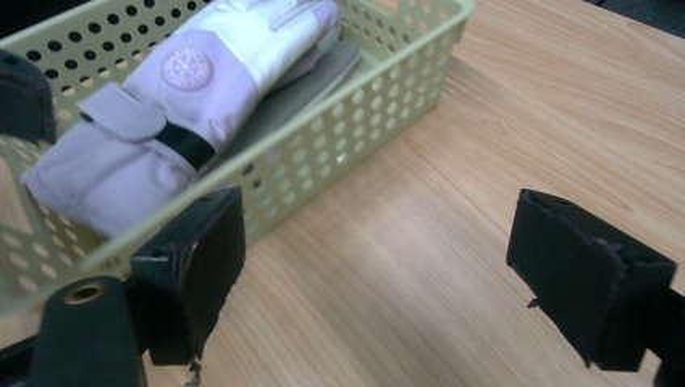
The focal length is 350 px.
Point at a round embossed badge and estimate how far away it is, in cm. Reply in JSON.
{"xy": [186, 68], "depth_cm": 22.4}
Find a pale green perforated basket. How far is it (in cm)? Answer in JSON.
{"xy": [91, 44], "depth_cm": 26.5}
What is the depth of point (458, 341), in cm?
19.1
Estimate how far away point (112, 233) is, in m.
0.186
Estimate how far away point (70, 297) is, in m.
0.059
